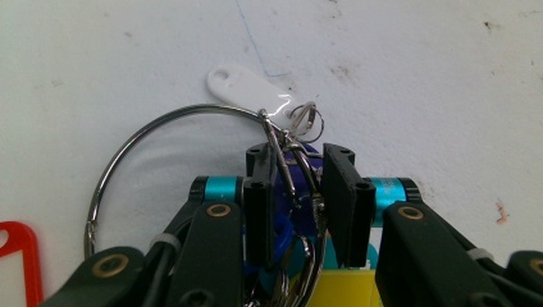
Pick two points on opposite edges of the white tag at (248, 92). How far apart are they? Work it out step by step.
Real span ≈ 4.4 cm
Endpoints: (209, 71), (286, 112)
Span in pixels = √((286 − 209)² + (112 − 71)²) = 87 px
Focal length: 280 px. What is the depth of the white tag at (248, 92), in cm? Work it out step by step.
Depth = focal length × real span / span in pixels = 280 × 4.4 / 87 = 14.2 cm
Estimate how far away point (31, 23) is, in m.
0.134
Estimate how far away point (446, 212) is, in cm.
13.5
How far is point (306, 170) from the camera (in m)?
0.098
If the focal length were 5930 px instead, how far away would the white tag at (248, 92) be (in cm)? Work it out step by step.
Depth = focal length × real span / span in pixels = 5930 × 4.4 / 87 = 299.9 cm
